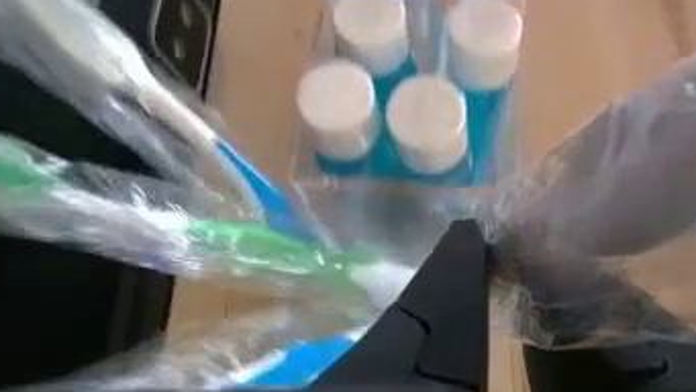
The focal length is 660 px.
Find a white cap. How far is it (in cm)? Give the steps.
Location: (425, 107)
Endpoints: (426, 76), (426, 172)
Apparent span = 172 - 76 = 96 px
Real span ~ 2.7 cm
Depth = focal length * real span / apparent span = 660 * 2.7 / 96 = 18.6 cm
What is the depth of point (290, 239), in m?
0.178
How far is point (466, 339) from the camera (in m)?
0.066
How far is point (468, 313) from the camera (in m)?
0.072
